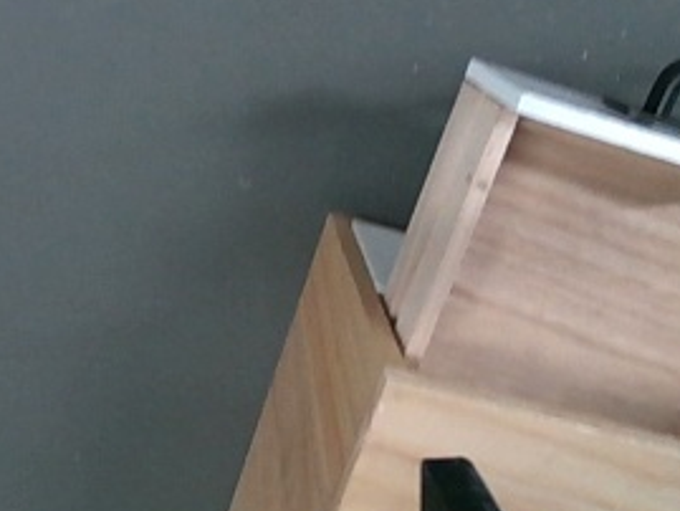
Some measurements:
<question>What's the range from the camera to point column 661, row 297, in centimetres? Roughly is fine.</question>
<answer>53 cm</answer>
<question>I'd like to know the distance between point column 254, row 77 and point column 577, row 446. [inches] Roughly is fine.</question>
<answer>11 in</answer>
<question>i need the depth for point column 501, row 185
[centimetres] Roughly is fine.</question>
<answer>50 cm</answer>
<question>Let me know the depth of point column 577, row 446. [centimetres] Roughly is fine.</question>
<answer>45 cm</answer>
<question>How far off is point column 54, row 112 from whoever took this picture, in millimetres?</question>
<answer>579 mm</answer>
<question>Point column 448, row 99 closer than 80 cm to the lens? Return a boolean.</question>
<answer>True</answer>
